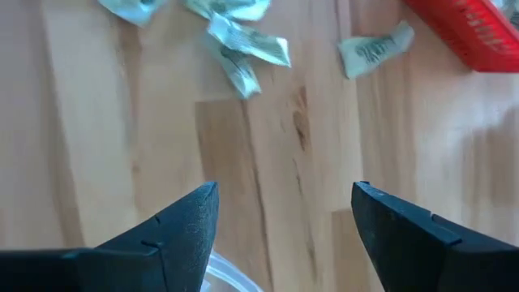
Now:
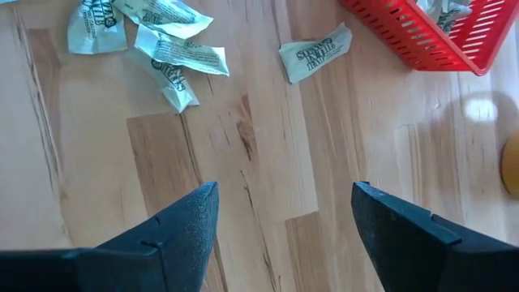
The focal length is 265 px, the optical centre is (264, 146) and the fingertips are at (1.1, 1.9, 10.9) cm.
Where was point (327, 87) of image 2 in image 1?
[384, 84]
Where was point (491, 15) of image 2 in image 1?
out of view
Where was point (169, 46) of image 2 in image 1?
[239, 34]
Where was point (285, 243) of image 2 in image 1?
[330, 233]
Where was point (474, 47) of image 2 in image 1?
out of view
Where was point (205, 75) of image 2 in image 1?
[269, 65]
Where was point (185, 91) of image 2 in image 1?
[250, 78]
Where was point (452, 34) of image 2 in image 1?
out of view
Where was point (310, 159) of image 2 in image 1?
[360, 154]
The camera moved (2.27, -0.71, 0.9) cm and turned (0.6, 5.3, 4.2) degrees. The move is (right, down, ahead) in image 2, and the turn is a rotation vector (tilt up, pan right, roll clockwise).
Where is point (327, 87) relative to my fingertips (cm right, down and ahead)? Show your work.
In image 1: (384, 84)
Lens distortion: small
Corrected for the turn = (384, 84) rotated by (-0.6, -5.3, -4.2) degrees = (351, 82)
Shift in x = 351 - 327 = 24 px
Pixels from centre = 351 - 264 = 87 px
Depth = (focal length × move right - pixels from centre × move ahead) / shift = (265 × 2.27 - 87 × 0.9) / 24 = (601.55 - 78.3) / 24 = 523.25 / 24 = 21.8 cm
Right of the camera = (x - centre x) × depth / focal length = (327 - 264) × 21.8 / 265 = 5.2 cm
Down from the camera = (y - centre y) × depth / focal length = (87 - 146) × 21.8 / 265 = -4.9 cm
Offset = (right, down, depth) - fingertips = (5.2, -4.9, 21.8) - (1.1, 1.9, 10.9) = (4.1, -6.8, 10.9) cm
Between the fingers? no
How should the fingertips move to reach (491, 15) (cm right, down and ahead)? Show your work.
In image 1: out of view, so can't triangulate
Depth ≈ 21.8 cm
Right of the camera ≈ 18.9 cm
Down from the camera ≈ -10.9 cm
Offset = (right, down, depth) - fingertips = (18.9, -10.9, 21.8) - (1.1, 1.9, 10.9) = (17.8, -12.8, 10.9) cm
Between the fingers? no
